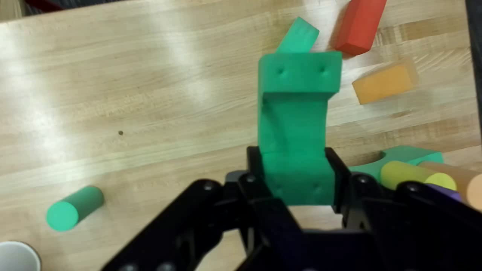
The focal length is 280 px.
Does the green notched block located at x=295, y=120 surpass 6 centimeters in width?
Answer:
No.
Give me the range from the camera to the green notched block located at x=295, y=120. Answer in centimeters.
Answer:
15.1 centimeters.
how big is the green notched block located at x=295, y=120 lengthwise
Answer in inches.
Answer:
3.0 inches.
